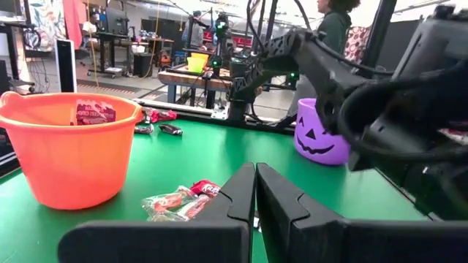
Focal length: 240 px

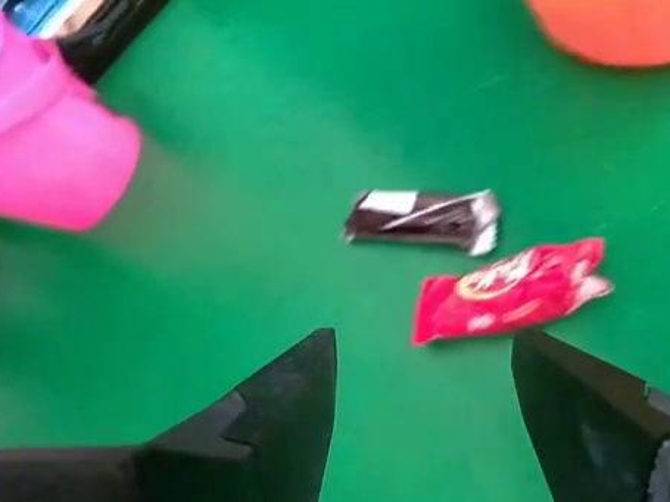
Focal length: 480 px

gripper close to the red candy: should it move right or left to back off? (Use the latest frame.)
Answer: Left.
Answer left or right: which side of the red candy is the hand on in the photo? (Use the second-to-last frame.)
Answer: Right.
